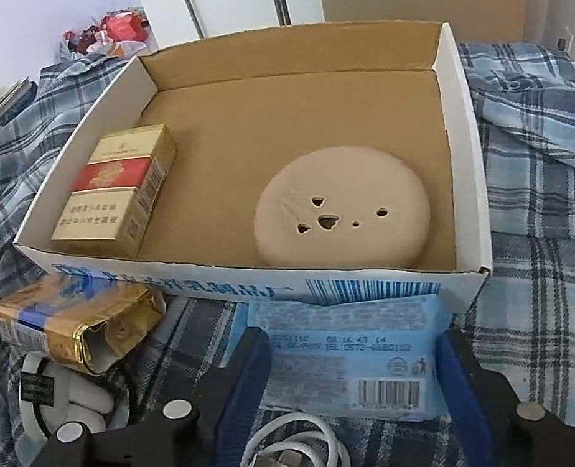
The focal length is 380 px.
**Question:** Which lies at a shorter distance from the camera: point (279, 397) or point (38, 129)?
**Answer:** point (279, 397)

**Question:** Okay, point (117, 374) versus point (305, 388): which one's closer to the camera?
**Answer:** point (305, 388)

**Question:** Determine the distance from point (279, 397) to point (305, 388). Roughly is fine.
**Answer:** 1 centimetre

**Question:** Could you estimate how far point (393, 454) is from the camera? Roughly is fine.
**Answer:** 12 centimetres

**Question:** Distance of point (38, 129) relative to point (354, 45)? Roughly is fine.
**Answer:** 29 centimetres

